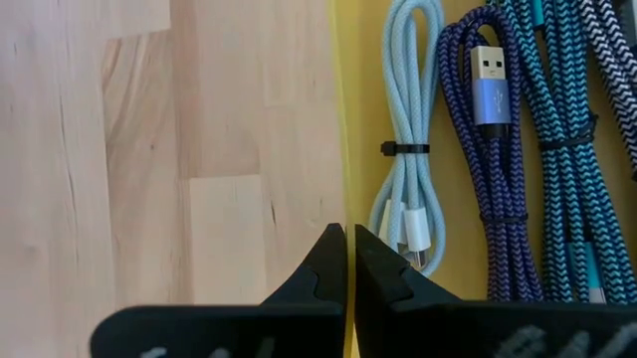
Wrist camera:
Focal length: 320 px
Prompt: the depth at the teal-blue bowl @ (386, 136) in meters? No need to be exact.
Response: I'd need a view that shows the teal-blue bowl, and this one doesn't.

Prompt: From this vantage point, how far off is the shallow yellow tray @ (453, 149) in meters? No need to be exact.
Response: 0.13 metres

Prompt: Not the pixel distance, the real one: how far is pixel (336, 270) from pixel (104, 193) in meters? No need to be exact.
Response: 0.16 metres

